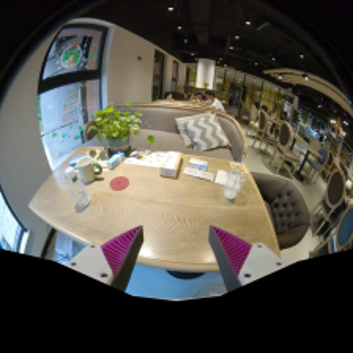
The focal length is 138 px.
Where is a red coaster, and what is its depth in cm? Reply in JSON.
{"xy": [118, 183], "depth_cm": 56.5}
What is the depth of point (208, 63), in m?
3.71
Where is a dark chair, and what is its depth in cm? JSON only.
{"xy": [284, 202], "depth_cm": 73.7}
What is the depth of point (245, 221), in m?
0.45
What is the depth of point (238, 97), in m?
4.94
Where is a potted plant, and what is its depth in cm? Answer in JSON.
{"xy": [114, 126], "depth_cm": 63.7}
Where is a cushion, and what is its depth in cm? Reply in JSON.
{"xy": [202, 131], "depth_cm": 134.2}
